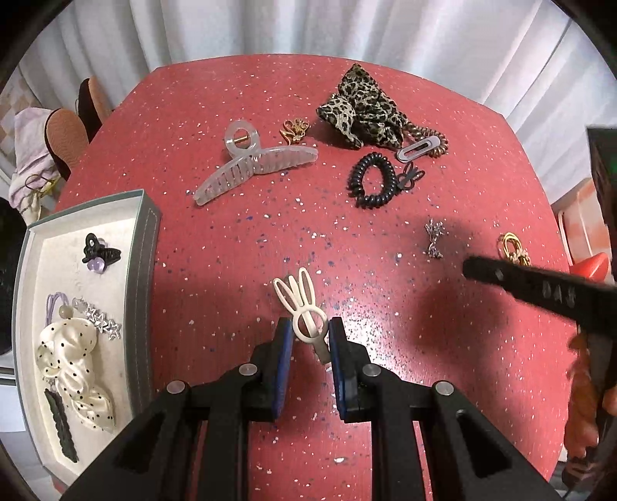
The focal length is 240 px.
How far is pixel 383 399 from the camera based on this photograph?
6.2cm

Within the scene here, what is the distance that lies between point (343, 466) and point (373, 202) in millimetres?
208

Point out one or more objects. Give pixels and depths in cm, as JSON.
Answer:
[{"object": "grey tray", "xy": [149, 247], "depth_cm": 15.3}, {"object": "cream bunny-ear hair clip", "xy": [299, 308], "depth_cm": 12.8}, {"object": "gold brooch", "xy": [295, 129], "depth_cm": 21.4}, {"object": "red speckled table", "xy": [231, 251], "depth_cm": 17.1}, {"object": "grey flat clip", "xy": [418, 147], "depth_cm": 21.6}, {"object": "leopard scrunchie", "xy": [363, 112], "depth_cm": 19.8}]

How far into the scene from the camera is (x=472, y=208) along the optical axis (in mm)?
210

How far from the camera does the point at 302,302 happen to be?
132 millimetres

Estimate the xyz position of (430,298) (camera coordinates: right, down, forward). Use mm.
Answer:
(96, 28, 173)

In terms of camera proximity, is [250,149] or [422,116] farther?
[422,116]

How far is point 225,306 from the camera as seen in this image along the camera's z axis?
15.8 centimetres

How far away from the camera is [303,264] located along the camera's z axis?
0.173 m

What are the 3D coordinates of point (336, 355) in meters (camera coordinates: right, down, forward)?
(0.010, 0.036, 0.090)

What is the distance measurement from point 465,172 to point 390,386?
272 mm

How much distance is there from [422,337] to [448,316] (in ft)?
0.101

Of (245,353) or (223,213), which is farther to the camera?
(223,213)

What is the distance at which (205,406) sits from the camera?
0.203 ft

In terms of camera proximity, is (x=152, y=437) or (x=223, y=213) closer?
(x=152, y=437)

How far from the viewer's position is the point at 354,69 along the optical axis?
0.199 m

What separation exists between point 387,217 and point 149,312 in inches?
8.09

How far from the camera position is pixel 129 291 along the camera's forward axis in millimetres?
122
